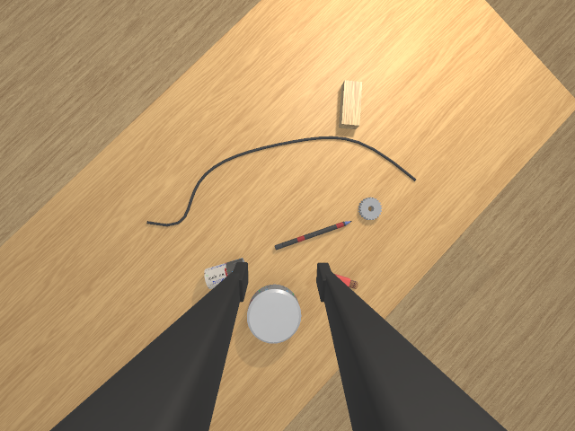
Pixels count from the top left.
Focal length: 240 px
Question: What's the distance from my viewpoint to the gear at (x=374, y=206)? [m] Tell me briefly.
Answer: Maybe 0.412 meters.

Question: Distance of the block at (x=350, y=104) from the lens? [m] Tell me briefly.
Answer: The camera is 0.401 meters from the block at (x=350, y=104).

Question: please estimate depth for the battery at (x=219, y=272)
[m] Tell me briefly.
Answer: About 0.371 meters.

Question: Depth to the can at (x=273, y=313), please. [m] Tell me briefly.
Answer: Roughly 0.373 meters from the viewpoint.

